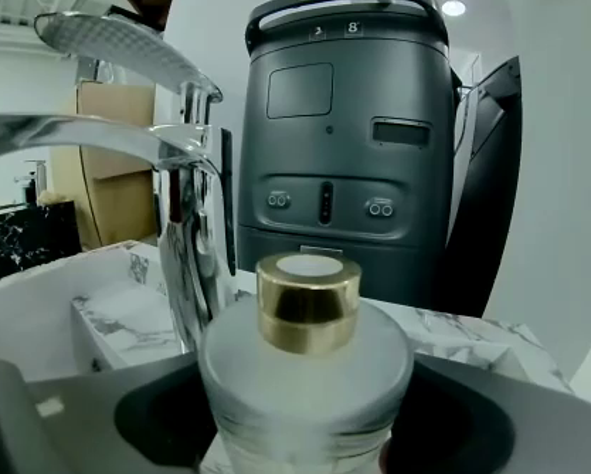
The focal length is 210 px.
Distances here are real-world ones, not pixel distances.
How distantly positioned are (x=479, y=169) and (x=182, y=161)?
796mm

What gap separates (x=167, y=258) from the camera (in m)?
0.105

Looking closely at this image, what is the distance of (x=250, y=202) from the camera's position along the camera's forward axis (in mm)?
547

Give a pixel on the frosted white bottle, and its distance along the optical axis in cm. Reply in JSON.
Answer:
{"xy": [306, 410], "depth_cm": 4.3}

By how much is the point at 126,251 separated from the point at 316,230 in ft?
1.155

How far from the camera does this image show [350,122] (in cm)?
40.7

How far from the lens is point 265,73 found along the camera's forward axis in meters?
0.462

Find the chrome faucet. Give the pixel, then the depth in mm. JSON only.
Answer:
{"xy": [189, 220], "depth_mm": 100}

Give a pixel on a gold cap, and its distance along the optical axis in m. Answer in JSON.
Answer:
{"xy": [306, 302], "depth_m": 0.052}

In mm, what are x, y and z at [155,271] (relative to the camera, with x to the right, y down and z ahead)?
(-153, 36, 212)

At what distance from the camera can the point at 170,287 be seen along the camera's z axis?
0.109 m

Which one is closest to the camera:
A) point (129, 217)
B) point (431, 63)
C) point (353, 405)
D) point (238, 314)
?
point (353, 405)

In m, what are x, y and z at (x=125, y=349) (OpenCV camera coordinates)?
(-0.133, 0.085, 0.131)

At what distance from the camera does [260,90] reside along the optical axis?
1.571 ft

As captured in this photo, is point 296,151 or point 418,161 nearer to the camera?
point 418,161

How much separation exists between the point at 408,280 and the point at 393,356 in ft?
1.439

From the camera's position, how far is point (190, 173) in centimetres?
9.5

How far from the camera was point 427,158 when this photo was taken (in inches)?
15.08

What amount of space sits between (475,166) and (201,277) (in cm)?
82.4

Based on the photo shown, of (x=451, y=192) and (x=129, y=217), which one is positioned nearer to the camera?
(x=451, y=192)
